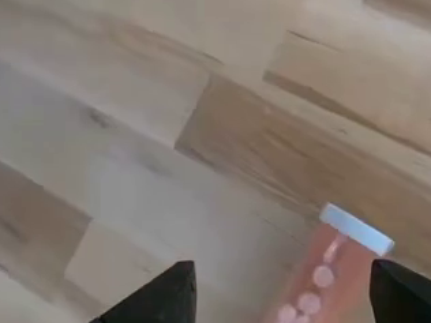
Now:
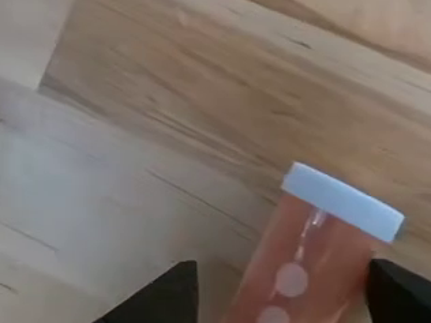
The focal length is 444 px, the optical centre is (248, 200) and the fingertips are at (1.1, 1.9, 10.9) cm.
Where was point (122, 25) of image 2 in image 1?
[229, 112]
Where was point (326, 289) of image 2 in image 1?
[346, 283]
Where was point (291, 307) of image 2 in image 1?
[321, 293]
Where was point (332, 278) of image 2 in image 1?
[349, 277]
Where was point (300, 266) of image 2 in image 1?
[329, 268]
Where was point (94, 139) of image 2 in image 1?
[208, 182]
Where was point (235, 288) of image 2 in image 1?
[286, 279]
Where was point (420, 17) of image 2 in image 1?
[418, 117]
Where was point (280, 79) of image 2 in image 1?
[326, 152]
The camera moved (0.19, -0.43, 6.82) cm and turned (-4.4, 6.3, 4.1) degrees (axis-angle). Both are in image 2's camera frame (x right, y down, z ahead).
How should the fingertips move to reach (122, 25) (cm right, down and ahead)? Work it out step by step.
Same point in image 1: (229, 112)
Lens distortion: small
Corrected for the turn = (229, 112) rotated by (4.4, -6.3, -4.1) degrees = (171, 78)
Disparity in y = 78 − 25 = 53 px
Pixels from centre = 78 − 200 = -122 px
Depth = (focal length × move down − pixels from centre × move ahead) / disparity = (444 × (-0.43) − (-122) × 6.82) / 53 = (-190.92 − (-832.04)) / 53 = 641.12 / 53 = 12.1 cm
Right of the camera = (x − centre x) × depth / focal length = (122 − 248) × 12.1 / 444 = -3.4 cm
Down from the camera = (y − centre y) × depth / focal length = (25 − 200) × 12.1 / 444 = -4.8 cm
Offset = (right, down, depth) − fingertips = (-3.4, -4.8, 12.1) − (1.1, 1.9, 10.9) = (-4.5, -6.7, 1.2) cm
Between the fingers? no
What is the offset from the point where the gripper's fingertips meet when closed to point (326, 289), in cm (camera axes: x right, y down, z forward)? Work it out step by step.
Same point in image 1: (346, 283)
Lens distortion: small
Corrected for the turn = (346, 283) rotated by (4.4, -6.3, -4.1) degrees = (299, 242)
Disparity in y = 242 − 289 = -47 px
Pixels from centre = 242 − 200 = 42 px
Depth = (focal length × move down − pixels from centre × move ahead) / disparity = (444 × (-0.43) − 42 × 6.82) / (-47) = (-190.92 − 286.44) / (-47) = -477.36 / (-47) = 10.2 cm
Right of the camera = (x − centre x) × depth / focal length = (326 − 248) × 10.2 / 444 = 1.8 cm
Down from the camera = (y − centre y) × depth / focal length = (289 − 200) × 10.2 / 444 = 2.0 cm
Offset = (right, down, depth) − fingertips = (1.8, 2.0, 10.2) − (1.1, 1.9, 10.9) = (0.7, 0.1, -0.7) cm
Between the fingers? yes
